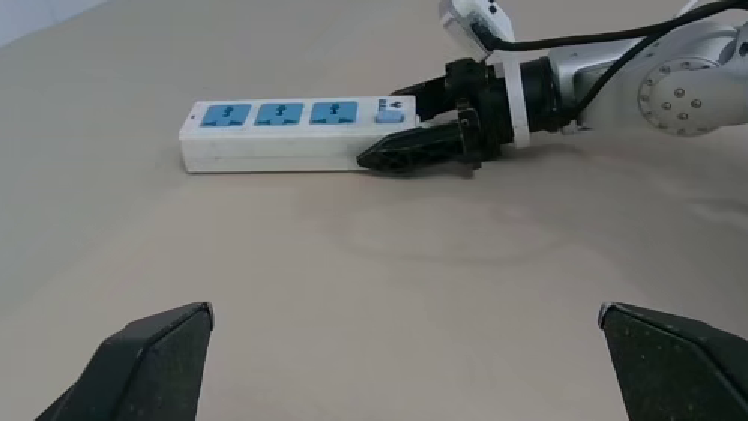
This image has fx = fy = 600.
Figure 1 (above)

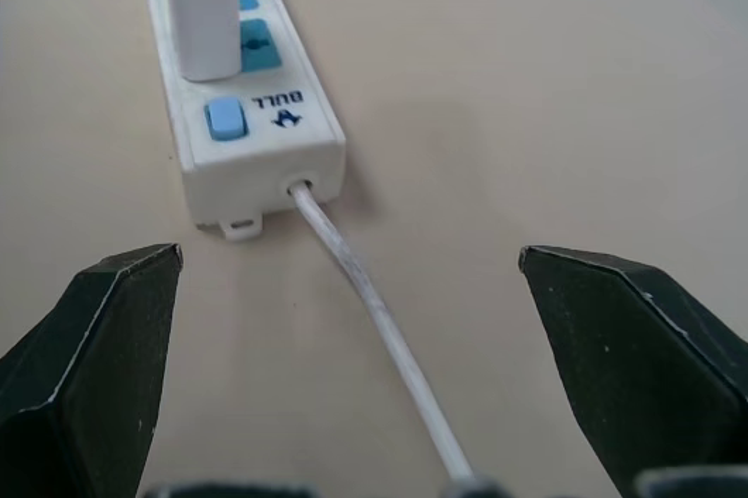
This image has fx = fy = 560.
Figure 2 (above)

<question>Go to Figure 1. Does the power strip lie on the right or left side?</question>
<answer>left</answer>
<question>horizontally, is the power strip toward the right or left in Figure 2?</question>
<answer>left</answer>
